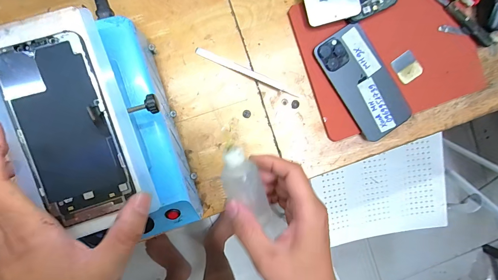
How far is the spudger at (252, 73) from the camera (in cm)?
37.7
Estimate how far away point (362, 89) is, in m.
0.376
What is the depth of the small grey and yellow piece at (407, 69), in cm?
39.3
